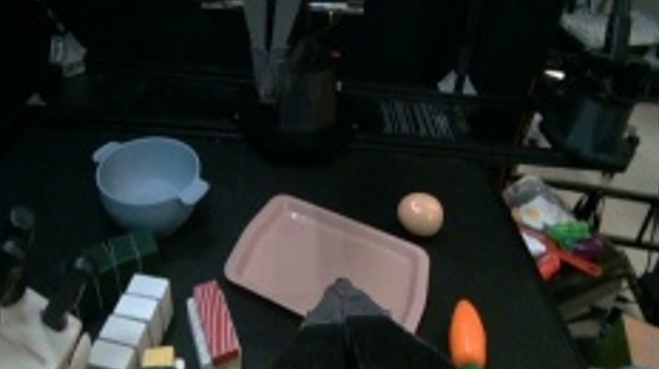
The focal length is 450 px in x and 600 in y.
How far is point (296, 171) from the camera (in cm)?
61.8
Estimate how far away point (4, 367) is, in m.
0.247
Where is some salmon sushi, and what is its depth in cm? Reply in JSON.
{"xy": [211, 322], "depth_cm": 40.5}
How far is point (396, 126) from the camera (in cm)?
74.2
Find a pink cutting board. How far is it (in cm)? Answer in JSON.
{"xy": [330, 256], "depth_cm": 51.3}
